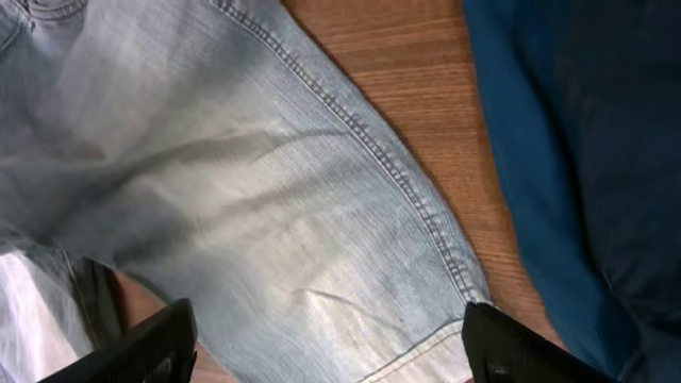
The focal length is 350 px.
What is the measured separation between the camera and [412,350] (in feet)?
0.77

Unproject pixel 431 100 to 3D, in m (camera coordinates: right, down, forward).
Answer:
(0.056, -0.054, 0.207)

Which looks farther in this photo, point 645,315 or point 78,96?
point 78,96

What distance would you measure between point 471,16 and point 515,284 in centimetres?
15.8

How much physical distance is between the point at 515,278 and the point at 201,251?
0.749 feet

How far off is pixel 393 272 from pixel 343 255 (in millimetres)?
36

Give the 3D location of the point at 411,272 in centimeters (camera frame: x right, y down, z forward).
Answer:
(4.9, 5.4, 22.6)

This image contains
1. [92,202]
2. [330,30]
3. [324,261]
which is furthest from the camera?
[92,202]

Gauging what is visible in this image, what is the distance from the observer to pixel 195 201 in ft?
0.89

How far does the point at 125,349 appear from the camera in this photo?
6.4 cm

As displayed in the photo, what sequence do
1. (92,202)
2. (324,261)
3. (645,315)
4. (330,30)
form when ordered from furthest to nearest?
(92,202) > (324,261) > (330,30) > (645,315)

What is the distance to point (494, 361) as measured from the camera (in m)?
0.08

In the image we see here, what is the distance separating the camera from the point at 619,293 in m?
0.17

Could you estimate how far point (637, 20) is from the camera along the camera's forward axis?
5.71 inches

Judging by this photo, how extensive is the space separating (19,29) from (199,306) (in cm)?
28.8

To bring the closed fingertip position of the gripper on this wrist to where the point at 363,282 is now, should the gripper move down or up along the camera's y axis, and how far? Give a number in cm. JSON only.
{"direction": "down", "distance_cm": 2.8}

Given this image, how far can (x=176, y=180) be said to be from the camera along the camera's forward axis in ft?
0.90

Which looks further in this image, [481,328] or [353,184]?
[353,184]

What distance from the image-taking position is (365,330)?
0.796 feet

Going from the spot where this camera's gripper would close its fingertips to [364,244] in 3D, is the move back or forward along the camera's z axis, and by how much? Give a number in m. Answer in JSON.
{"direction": "forward", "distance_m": 0.138}

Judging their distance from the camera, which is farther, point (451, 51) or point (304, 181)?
point (304, 181)

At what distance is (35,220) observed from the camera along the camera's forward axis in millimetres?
320

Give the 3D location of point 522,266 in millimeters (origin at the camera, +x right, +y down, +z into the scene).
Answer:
(111, 45, 205)

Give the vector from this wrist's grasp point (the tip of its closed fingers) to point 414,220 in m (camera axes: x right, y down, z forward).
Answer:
(0.049, -0.015, 0.126)

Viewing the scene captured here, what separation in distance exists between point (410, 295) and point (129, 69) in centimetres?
26.9

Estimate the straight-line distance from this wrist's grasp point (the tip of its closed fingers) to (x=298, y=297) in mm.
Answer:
169

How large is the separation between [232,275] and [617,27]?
0.28m
